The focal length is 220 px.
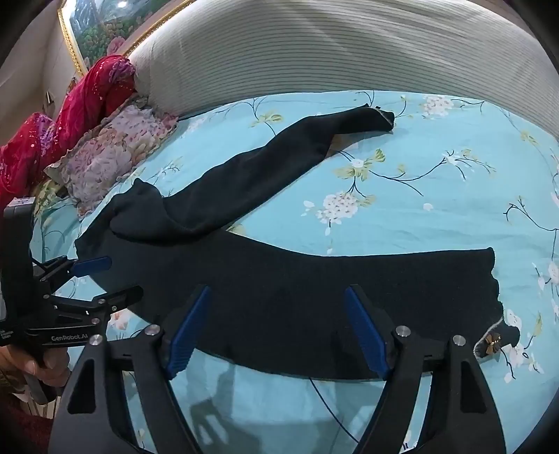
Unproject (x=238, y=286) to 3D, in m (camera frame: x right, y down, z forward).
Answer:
(-0.039, 0.053, 0.205)

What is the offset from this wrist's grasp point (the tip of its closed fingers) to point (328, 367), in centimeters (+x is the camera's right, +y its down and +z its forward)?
(3.6, 6.2, 0.2)

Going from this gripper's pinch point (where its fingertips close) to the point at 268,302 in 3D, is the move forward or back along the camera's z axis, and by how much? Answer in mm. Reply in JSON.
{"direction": "forward", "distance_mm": 56}

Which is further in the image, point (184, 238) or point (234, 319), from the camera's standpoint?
point (184, 238)

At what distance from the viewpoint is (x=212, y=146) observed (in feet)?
1.310

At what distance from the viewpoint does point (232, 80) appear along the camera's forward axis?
0.421 meters

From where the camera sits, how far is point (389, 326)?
3.03 inches

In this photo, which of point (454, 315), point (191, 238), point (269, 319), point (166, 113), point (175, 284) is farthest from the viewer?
point (166, 113)

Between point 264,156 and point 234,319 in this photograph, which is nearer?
point 234,319

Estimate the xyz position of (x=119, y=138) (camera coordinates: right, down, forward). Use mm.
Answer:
(-468, -276, 465)

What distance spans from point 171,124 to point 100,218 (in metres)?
0.376

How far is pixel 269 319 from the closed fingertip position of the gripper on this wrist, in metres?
0.060

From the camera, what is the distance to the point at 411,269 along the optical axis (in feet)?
0.510

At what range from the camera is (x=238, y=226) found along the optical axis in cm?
26.5

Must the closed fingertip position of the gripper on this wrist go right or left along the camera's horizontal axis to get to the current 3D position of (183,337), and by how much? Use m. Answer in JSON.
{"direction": "left", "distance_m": 0.041}

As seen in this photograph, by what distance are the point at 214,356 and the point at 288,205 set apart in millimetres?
190

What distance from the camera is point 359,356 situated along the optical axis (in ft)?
0.422

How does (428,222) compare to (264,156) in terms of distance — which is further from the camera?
(264,156)

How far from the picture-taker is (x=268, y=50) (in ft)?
1.116

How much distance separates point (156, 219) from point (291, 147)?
0.215 m

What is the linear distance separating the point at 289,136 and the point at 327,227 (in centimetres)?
14.9

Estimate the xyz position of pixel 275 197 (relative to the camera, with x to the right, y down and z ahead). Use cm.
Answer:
(-0.3, -4.6, 28.0)

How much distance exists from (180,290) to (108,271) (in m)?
0.155

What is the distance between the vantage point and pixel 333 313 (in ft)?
0.524

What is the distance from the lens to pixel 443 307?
0.400 ft

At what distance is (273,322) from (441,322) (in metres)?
0.137

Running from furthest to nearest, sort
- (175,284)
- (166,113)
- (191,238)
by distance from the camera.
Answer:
(166,113) → (191,238) → (175,284)
